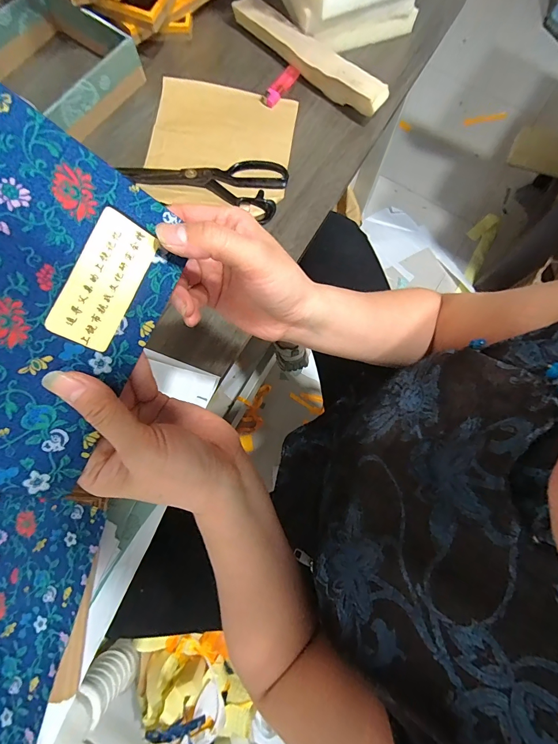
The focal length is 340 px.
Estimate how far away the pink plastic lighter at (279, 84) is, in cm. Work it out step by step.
Opposite edges: (296, 69), (265, 105)
Physical size across the view ≈ 7.3 cm
Size in pixels = √((296 − 265)² + (105 − 69)²) = 48 px
Distance = focal length × physical size ÷ size in pixels = 340 × 7.3 ÷ 48 = 51.7 cm
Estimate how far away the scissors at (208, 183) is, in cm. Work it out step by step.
Opposite edges: (118, 168), (272, 218)
Physical size across the view ≈ 22.9 cm
Size in pixels = √((272 − 118)² + (218 − 168)²) = 162 px
Distance = focal length × physical size ÷ size in pixels = 340 × 22.9 ÷ 162 = 48.1 cm
